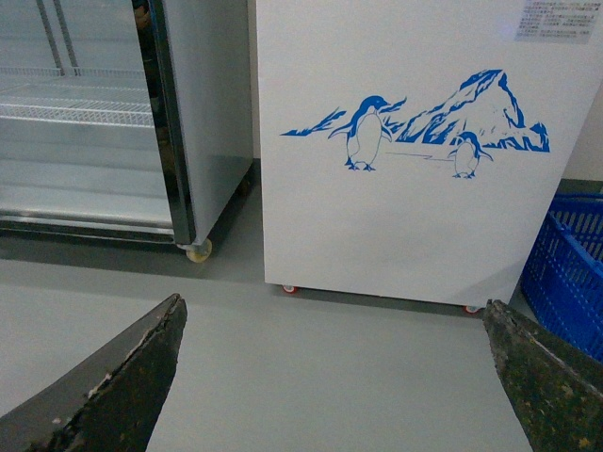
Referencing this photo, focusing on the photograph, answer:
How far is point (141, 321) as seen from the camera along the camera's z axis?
0.08 meters

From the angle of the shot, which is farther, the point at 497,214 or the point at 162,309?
the point at 497,214

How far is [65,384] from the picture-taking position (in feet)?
0.22

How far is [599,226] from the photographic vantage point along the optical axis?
83.8 centimetres

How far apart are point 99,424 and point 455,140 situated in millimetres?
634

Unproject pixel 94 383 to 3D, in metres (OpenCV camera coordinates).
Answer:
(-0.037, 0.027, 0.066)

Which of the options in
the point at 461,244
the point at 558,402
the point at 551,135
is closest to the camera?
the point at 558,402

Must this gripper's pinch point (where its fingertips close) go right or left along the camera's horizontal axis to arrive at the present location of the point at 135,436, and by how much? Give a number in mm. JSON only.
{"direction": "left", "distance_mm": 43}

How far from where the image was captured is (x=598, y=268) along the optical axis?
642 mm

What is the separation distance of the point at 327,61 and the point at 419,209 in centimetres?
29.8

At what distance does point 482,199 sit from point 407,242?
151 mm

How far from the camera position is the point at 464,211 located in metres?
0.66

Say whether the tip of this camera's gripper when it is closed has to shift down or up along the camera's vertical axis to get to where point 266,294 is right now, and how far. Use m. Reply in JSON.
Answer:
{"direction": "down", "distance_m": 0.122}

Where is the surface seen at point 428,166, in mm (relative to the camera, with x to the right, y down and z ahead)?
(213, -110, 631)

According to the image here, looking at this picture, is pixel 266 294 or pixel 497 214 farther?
pixel 266 294

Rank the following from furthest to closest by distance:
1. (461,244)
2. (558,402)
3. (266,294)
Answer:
(266,294), (461,244), (558,402)

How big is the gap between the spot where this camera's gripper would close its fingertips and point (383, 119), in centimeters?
55.4

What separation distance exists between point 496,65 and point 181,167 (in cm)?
53.9

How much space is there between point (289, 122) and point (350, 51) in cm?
14.6

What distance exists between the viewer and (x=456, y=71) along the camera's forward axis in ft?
1.81

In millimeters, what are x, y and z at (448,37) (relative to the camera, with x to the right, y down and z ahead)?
(211, -277, 532)

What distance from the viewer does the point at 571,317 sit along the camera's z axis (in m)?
0.69

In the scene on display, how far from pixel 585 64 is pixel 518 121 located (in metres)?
0.10

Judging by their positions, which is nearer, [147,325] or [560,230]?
[147,325]

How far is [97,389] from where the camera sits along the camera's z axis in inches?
2.57

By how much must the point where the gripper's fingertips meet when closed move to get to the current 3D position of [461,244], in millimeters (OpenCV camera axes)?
(289, 2, 598)

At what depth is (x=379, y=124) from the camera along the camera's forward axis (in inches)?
23.94
